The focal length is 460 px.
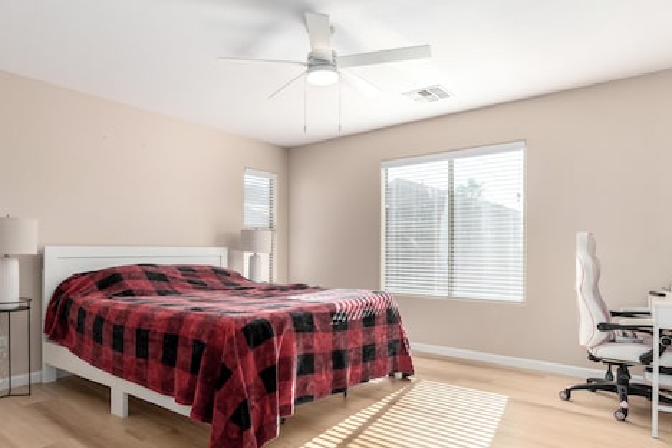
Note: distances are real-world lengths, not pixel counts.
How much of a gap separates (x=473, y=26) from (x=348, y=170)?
271cm

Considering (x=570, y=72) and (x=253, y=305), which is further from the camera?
(x=570, y=72)

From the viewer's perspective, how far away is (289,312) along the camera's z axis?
2.61m

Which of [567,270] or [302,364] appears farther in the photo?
[567,270]

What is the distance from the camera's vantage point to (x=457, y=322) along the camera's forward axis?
460 cm

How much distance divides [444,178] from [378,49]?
1.97 meters

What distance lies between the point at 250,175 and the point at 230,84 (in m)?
1.91

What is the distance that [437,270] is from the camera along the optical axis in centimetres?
482

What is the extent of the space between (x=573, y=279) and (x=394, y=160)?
2093mm

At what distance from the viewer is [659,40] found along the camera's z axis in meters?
3.18

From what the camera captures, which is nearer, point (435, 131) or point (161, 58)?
point (161, 58)

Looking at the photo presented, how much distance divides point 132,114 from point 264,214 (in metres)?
2.01

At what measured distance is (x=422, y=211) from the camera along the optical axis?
4.96 meters

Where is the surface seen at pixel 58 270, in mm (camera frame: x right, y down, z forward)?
(-2256, 377, 3541)

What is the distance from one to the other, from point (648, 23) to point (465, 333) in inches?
112

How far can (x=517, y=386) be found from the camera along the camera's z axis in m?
3.62

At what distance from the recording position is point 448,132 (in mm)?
4741

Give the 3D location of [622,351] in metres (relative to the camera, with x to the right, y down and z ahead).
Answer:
(1.80, 0.81, 3.05)

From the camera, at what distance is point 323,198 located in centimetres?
564

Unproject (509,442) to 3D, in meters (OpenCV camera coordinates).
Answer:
(0.94, 1.20, 2.57)

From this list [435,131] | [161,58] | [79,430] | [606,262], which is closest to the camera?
[79,430]

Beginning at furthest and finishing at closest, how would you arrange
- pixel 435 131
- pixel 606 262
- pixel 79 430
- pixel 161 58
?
pixel 435 131, pixel 606 262, pixel 161 58, pixel 79 430

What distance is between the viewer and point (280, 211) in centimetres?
589
